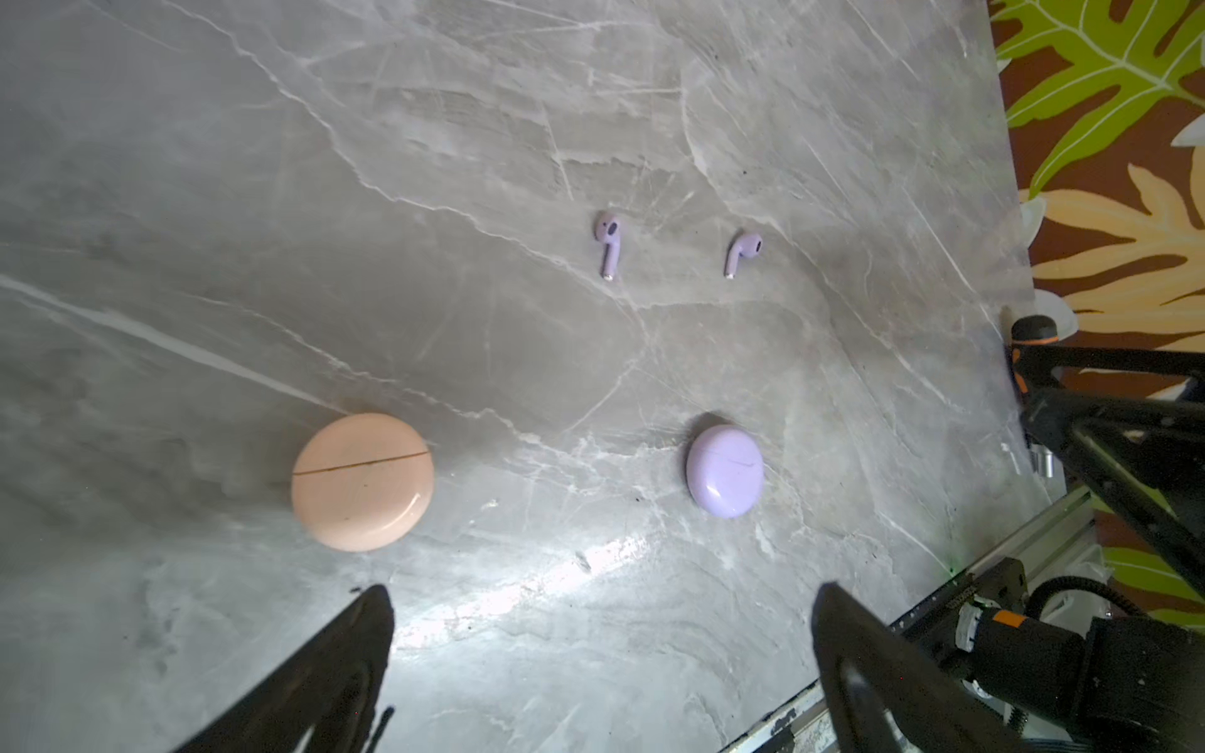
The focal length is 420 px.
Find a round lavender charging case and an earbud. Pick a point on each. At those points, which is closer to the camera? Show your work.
Round lavender charging case: at (725, 469), depth ≈ 23.8 cm
Earbud: at (747, 246), depth ≈ 27.1 cm
Comparison: 23.8 < 27.1
Closer: round lavender charging case
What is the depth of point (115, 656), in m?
0.144
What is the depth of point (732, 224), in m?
0.281
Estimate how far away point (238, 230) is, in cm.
16.7
